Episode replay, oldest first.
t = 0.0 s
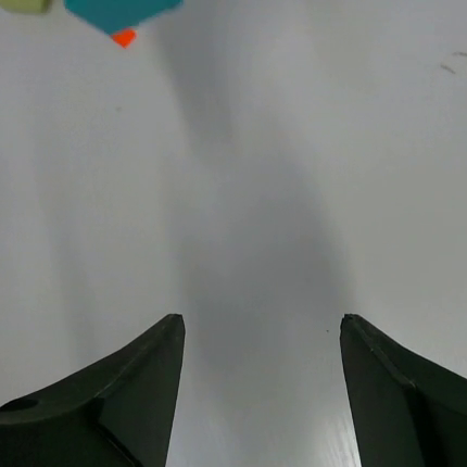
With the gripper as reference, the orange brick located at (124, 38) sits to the left.
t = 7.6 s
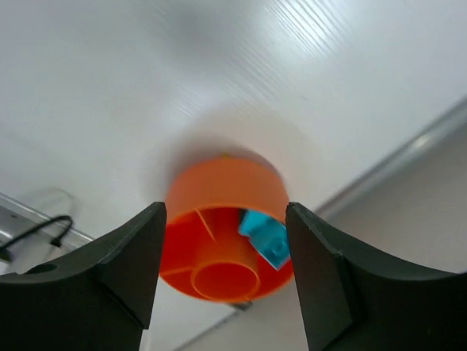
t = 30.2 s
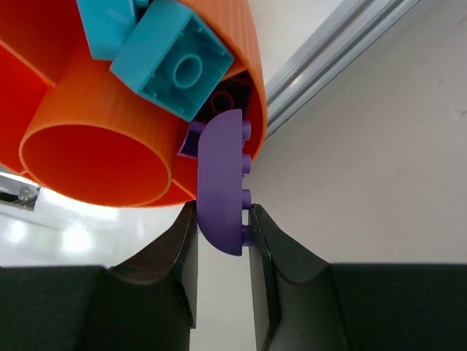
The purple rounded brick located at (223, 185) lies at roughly 0.131 metres from the camera.
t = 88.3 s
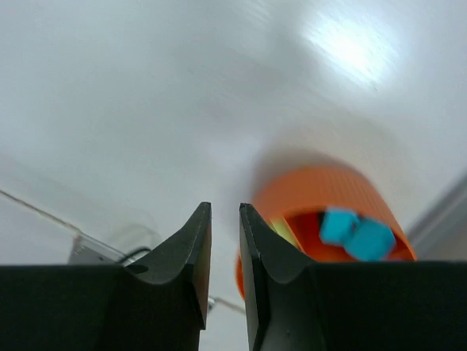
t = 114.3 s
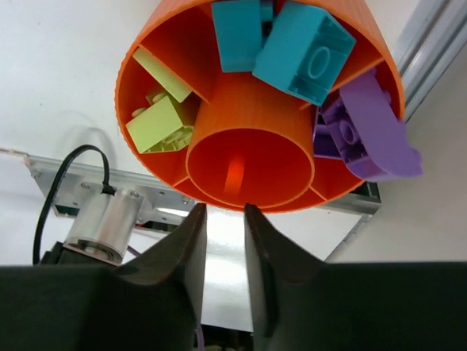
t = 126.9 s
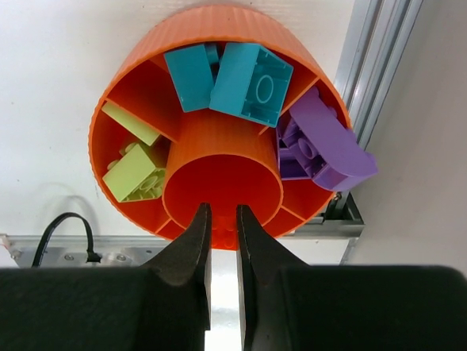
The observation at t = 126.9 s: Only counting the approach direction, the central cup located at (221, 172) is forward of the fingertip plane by 0.050 metres.
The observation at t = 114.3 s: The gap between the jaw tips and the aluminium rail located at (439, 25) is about 0.208 metres.
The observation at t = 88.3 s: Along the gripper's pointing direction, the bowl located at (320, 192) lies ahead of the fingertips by 0.064 metres.
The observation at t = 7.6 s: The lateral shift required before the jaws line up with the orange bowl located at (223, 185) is 0.003 metres to the left.
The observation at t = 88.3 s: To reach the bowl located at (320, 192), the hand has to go right.
